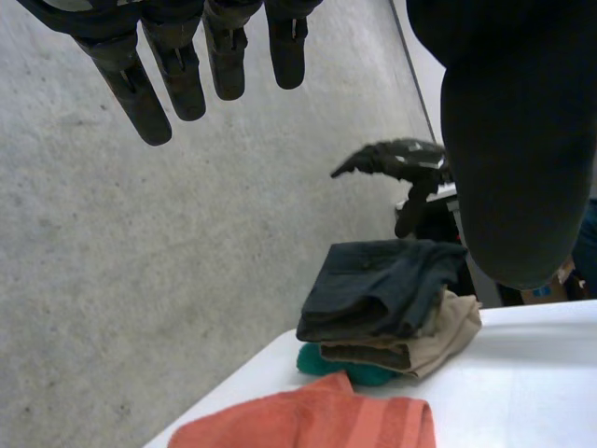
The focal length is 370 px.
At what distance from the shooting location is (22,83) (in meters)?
0.590

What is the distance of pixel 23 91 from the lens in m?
0.588

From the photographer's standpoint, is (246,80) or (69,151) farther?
(246,80)

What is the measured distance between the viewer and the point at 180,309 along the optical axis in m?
0.727

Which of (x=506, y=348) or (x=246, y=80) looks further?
(x=246, y=80)

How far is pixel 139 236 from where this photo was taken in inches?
27.27

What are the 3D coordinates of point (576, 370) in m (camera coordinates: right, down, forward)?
(0.333, 0.172, 0.437)

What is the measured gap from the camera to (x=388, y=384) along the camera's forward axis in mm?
539

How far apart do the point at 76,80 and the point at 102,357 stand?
1.614ft

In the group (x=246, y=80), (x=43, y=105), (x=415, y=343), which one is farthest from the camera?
(x=246, y=80)

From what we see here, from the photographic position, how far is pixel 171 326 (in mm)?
702

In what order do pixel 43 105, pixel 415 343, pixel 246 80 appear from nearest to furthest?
pixel 415 343
pixel 43 105
pixel 246 80

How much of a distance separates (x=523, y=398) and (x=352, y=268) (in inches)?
11.51

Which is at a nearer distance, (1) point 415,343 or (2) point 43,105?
(1) point 415,343

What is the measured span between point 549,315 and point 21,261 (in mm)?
813

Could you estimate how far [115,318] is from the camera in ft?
2.041

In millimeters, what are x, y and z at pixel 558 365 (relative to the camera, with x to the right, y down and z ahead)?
(325, 173, 455)

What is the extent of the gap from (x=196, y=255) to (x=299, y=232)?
38.8 centimetres

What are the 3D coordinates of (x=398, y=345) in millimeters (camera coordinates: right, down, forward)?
(143, 171, 526)

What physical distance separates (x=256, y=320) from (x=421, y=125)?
2.060 meters

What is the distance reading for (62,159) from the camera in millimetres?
612

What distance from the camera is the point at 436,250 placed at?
0.576 m

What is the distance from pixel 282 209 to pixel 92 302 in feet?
1.868
